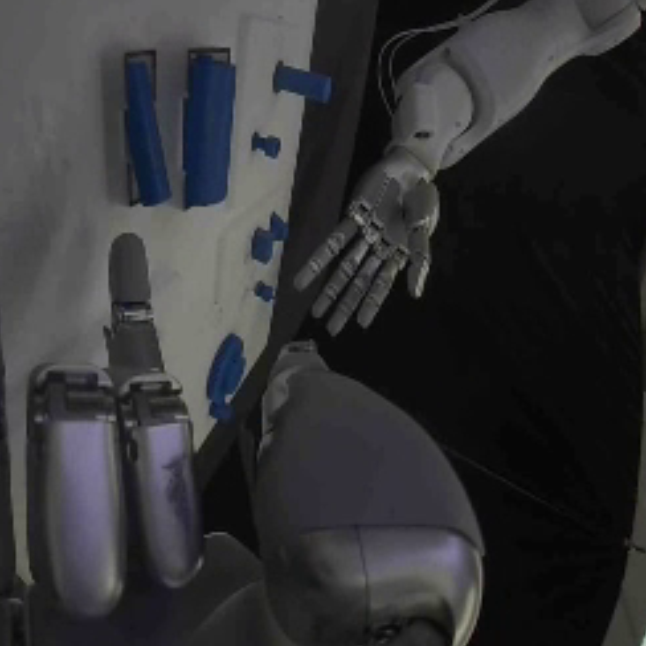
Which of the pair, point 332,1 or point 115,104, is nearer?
point 115,104

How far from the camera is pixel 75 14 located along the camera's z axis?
90 mm

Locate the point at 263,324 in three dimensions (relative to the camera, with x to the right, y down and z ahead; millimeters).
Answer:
(-74, 1, 445)

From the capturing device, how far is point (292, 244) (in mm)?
485

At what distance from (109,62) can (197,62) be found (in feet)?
0.137

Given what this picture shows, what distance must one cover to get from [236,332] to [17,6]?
308 millimetres

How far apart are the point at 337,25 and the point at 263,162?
0.234 meters

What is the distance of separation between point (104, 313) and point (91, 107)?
85 mm

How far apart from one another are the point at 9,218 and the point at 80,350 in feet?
0.237

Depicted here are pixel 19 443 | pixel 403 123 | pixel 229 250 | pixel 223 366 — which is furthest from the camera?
pixel 403 123

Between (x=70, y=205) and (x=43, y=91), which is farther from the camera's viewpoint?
(x=70, y=205)

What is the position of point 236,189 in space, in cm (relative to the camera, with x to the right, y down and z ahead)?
(-6.2, -8.1, 25.7)

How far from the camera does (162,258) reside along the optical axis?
196 mm

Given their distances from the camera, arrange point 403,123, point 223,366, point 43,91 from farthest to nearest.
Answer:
1. point 403,123
2. point 223,366
3. point 43,91

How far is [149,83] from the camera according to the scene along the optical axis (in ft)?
0.407

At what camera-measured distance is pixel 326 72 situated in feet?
1.349

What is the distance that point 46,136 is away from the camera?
0.096 meters

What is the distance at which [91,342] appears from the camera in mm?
154

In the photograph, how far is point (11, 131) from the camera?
0.081 m

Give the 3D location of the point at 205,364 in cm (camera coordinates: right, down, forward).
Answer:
(-10.4, 3.0, 30.4)

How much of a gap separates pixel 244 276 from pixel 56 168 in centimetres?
22.9

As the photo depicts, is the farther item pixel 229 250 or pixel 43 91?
pixel 229 250

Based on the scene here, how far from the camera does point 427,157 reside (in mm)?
439
